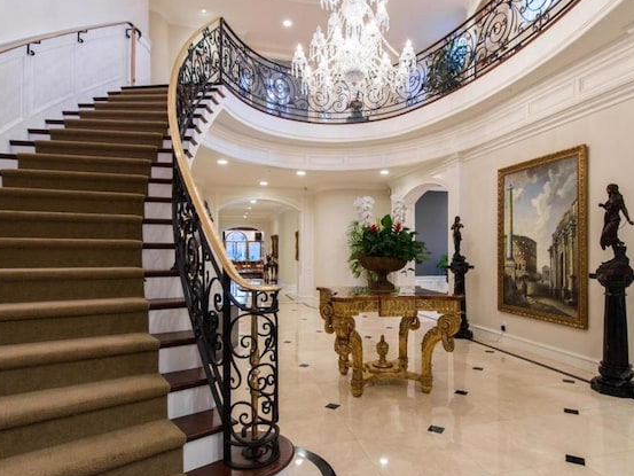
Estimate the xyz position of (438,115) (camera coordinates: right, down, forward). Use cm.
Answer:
(201, -203, 621)

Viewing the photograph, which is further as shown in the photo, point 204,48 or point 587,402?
point 204,48

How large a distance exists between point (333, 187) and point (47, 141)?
6.82 m

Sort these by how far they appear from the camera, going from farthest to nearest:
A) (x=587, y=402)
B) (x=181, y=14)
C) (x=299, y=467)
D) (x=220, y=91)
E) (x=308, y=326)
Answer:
(x=181, y=14)
(x=308, y=326)
(x=220, y=91)
(x=587, y=402)
(x=299, y=467)

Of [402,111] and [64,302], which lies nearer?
[64,302]

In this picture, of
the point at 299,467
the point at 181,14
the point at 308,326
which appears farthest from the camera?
the point at 181,14

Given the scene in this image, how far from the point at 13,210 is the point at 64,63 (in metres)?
3.19

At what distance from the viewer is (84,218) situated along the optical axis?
2.97m

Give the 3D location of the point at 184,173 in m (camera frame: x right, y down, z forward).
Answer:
(-0.87, -0.42, 2.57)

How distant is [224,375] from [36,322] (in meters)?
1.10

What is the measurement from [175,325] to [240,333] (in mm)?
3958

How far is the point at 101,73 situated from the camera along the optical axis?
6.12 metres

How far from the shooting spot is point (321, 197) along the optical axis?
10.3 meters

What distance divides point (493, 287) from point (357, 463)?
4115 millimetres

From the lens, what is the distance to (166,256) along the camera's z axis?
3122 mm

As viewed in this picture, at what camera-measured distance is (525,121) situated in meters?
4.92

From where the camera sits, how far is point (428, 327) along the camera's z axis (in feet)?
22.7

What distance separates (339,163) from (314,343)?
4017mm

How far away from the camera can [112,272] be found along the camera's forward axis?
2587 mm

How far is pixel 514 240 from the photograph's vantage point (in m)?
5.18

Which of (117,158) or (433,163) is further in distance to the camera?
(433,163)

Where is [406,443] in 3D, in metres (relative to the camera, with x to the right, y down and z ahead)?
(0.63, 1.45, 2.67)

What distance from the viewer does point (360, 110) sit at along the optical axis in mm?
6903
